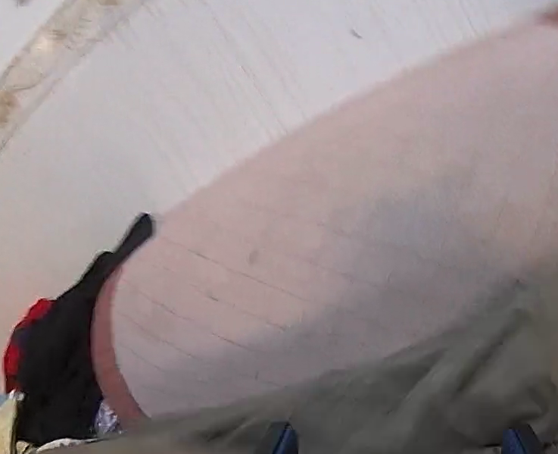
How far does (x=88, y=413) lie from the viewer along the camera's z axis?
64.7 cm

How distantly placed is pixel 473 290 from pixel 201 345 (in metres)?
0.273

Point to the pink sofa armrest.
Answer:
(406, 258)

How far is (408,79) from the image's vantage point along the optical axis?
0.515m

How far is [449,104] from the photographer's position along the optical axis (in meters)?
0.412

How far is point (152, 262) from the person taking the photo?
0.560 meters

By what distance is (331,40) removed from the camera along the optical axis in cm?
59.7

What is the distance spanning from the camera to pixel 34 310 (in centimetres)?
85.7

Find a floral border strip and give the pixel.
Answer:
[51,44]

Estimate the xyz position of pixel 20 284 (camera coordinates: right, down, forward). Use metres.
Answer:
(-0.557, 0.091, 0.878)

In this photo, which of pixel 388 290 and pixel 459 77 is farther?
pixel 459 77

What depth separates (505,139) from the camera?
36.0 centimetres

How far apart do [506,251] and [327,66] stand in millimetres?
377

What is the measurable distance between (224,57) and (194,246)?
0.930ft

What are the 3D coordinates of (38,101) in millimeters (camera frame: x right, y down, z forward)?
(-418, -223, 703)

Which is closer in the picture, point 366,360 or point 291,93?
point 366,360

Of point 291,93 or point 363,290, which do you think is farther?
point 291,93

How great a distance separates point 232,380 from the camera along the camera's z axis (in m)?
0.450

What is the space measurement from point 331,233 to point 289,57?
12.36 inches
